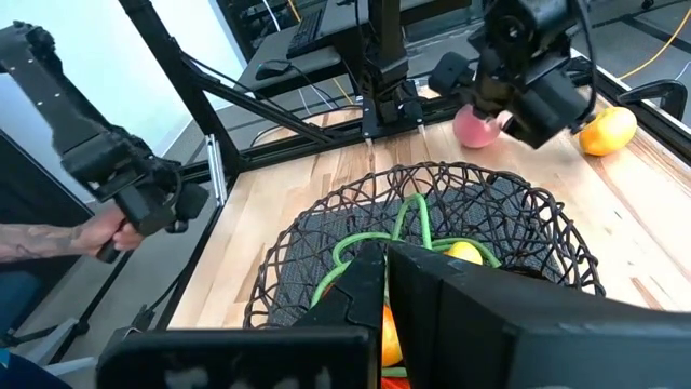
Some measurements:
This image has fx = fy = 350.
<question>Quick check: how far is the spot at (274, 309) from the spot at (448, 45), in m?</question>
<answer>3.23 m</answer>
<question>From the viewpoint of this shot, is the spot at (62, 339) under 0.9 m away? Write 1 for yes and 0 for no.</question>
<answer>0</answer>
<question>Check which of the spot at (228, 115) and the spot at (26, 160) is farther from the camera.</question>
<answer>the spot at (228, 115)</answer>
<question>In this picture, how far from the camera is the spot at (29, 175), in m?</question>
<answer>2.17 m</answer>
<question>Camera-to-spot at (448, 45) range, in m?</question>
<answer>3.12 m</answer>
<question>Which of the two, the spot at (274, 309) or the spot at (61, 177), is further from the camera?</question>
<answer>the spot at (61, 177)</answer>
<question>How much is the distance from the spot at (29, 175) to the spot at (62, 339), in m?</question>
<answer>1.11 m</answer>
